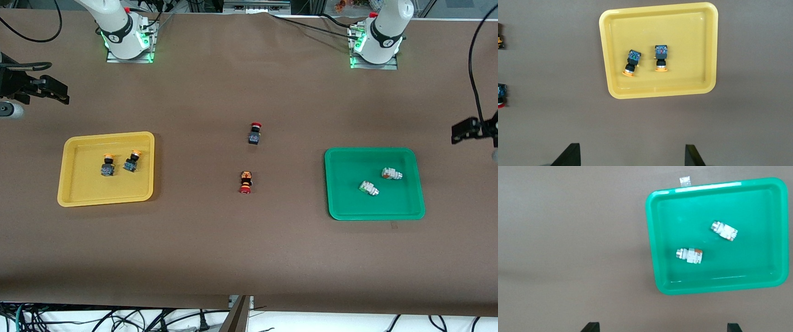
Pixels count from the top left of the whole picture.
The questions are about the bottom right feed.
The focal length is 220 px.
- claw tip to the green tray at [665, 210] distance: 41.4 cm
